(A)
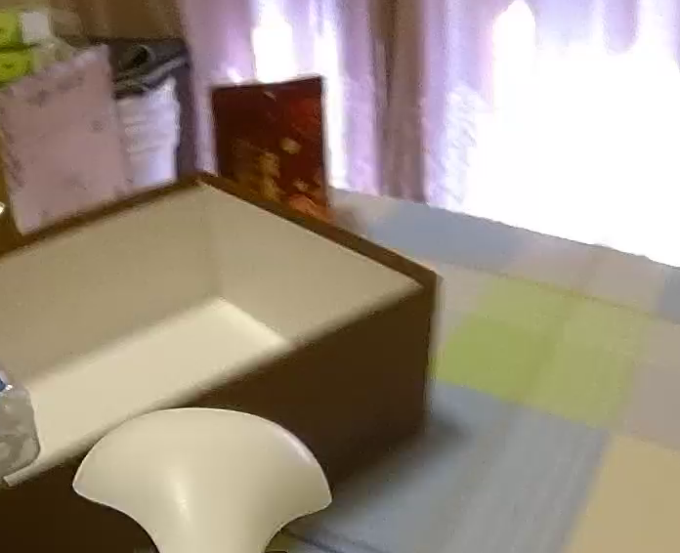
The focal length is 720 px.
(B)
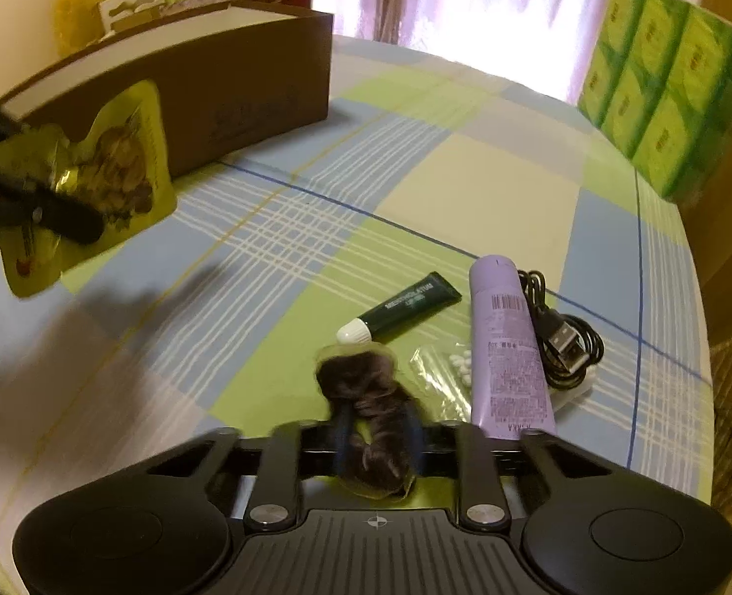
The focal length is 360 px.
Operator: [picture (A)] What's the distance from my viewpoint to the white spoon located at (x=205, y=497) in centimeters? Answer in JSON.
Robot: {"value_cm": 13.9}
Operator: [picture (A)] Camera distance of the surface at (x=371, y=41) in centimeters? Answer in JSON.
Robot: {"value_cm": 159.1}
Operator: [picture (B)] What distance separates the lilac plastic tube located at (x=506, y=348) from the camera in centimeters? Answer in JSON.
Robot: {"value_cm": 16.3}
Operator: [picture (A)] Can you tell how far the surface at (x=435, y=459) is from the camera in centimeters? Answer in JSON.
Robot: {"value_cm": 45.8}
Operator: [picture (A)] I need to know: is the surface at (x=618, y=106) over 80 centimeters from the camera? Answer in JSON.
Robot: {"value": true}
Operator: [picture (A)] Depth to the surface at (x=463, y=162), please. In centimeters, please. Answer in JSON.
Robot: {"value_cm": 164.8}
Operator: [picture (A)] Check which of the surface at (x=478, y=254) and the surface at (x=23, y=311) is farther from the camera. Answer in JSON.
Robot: {"value": "surface at (x=478, y=254)"}
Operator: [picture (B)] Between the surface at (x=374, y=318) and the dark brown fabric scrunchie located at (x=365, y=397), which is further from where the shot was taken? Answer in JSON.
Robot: {"value": "surface at (x=374, y=318)"}
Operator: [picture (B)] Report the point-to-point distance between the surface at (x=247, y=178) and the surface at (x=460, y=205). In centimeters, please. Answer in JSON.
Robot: {"value_cm": 17.8}
